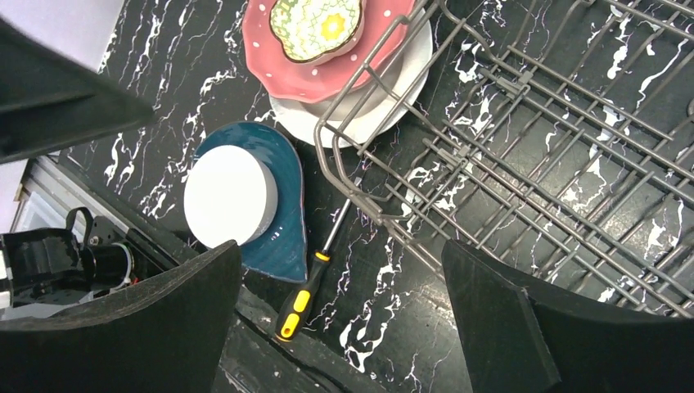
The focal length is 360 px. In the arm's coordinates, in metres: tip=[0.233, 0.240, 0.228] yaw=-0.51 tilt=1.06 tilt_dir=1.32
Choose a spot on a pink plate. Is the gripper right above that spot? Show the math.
Pink plate: pixel (302, 82)
Going straight down, the gripper lands at: (436, 245)
Error right in the picture ≈ -0.120 m
Error up in the picture ≈ 0.167 m
Picture right, in the arm's axes = (cos(yaw), sin(yaw)) = (cos(-0.51), sin(-0.51)) = (0.873, -0.488)
Picture up, in the arm's axes = (-sin(yaw), cos(yaw)) = (0.488, 0.873)
Move = error right · picture right + error up · picture up = -0.120 · (0.873, -0.488) + 0.167 · (0.488, 0.873) = (-0.023, 0.204) m
Goal = tip + move = (0.233, 0.240) + (-0.023, 0.204) = (0.210, 0.444) m
Length of the move = √((-0.023)² + 0.204²) = 0.205 m
Lined up (within 0.02 m)? 0.205 ≥ 0.02, so no
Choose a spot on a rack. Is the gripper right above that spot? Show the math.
Rack: pixel (547, 176)
Going straight down, the gripper lands at: (436, 245)
Error right in the picture ≈ 0.099 m
Error up in the picture ≈ 0.058 m
Picture right, in the arm's axes = (cos(yaw), sin(yaw)) = (cos(-0.51), sin(-0.51)) = (0.873, -0.488)
Picture up, in the arm's axes = (-sin(yaw), cos(yaw)) = (0.488, 0.873)
Move = error right · picture right + error up · picture up = 0.099 · (0.873, -0.488) + 0.058 · (0.488, 0.873) = (0.115, 0.002) m
Goal = tip + move = (0.233, 0.240) + (0.115, 0.002) = (0.348, 0.242) m
Length of the move = √(0.115² + 0.002²) = 0.115 m
Lined up (within 0.02 m)? 0.115 ≥ 0.02, so no
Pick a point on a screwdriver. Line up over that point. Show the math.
Screwdriver: pixel (295, 311)
Going straight down, the gripper lands at: (436, 245)
Error right in the picture ≈ -0.144 m
Error up in the picture ≈ -0.067 m
Picture right, in the arm's axes = (cos(yaw), sin(yaw)) = (cos(-0.51), sin(-0.51)) = (0.873, -0.488)
Picture up, in the arm's axes = (-sin(yaw), cos(yaw)) = (0.488, 0.873)
Move = error right · picture right + error up · picture up = -0.144 · (0.873, -0.488) + (-0.067) · (0.488, 0.873) = (-0.158, 0.012) m
Goal = tip + move = (0.233, 0.240) + (-0.158, 0.012) = (0.075, 0.252) m
Length of the move = √((-0.158)² + 0.012²) = 0.158 m
Lined up to begin with (within 0.02 m)? 0.158 ≥ 0.02, so no
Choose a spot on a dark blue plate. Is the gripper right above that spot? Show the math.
Dark blue plate: pixel (273, 254)
Going straight down, the gripper lands at: (436, 245)
Error right in the picture ≈ -0.173 m
Error up in the picture ≈ -0.008 m
Picture right, in the arm's axes = (cos(yaw), sin(yaw)) = (cos(-0.51), sin(-0.51)) = (0.873, -0.488)
Picture up, in the arm's axes = (-sin(yaw), cos(yaw)) = (0.488, 0.873)
Move = error right · picture right + error up · picture up = -0.173 · (0.873, -0.488) + (-0.008) · (0.488, 0.873) = (-0.155, 0.077) m
Goal = tip + move = (0.233, 0.240) + (-0.155, 0.077) = (0.078, 0.317) m
Length of the move = √((-0.155)² + 0.077²) = 0.173 m
Lined up (within 0.02 m)? 0.173 ≥ 0.02, so no
